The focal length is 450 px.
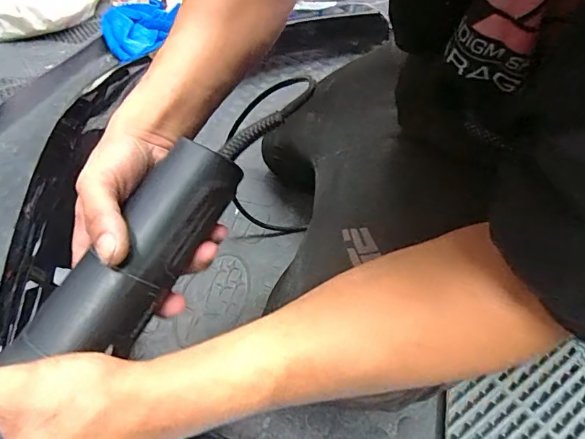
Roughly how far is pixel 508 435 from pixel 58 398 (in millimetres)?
448

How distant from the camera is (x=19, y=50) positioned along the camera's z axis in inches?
40.87

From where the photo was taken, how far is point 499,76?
22.3 centimetres

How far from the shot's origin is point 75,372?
0.235m

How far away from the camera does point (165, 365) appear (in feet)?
0.815

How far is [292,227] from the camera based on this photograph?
0.671 m

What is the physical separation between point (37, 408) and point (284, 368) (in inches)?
4.82

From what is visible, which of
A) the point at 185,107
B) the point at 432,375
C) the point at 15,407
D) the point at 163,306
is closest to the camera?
the point at 15,407

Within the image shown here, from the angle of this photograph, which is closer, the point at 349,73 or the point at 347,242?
the point at 347,242

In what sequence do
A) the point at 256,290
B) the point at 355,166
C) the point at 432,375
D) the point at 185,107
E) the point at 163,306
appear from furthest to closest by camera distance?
the point at 256,290
the point at 355,166
the point at 185,107
the point at 163,306
the point at 432,375

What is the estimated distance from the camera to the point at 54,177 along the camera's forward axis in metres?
0.738

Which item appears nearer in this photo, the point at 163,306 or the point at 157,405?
the point at 157,405

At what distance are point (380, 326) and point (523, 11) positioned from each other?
16.5 cm

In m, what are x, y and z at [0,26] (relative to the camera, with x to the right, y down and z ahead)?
(-0.710, -0.471, 1.040)

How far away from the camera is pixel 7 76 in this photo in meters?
0.948

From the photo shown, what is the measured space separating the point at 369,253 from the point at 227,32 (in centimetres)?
22.5

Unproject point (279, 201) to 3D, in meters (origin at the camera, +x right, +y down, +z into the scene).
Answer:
(-0.019, -0.028, 0.679)

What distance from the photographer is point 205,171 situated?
30.7cm

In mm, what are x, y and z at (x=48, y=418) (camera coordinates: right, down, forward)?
(-119, 96, 222)

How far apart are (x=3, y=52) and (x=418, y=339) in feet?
3.921

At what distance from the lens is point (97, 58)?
98.6 cm

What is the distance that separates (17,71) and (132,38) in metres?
0.265

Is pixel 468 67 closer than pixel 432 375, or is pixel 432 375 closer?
pixel 468 67
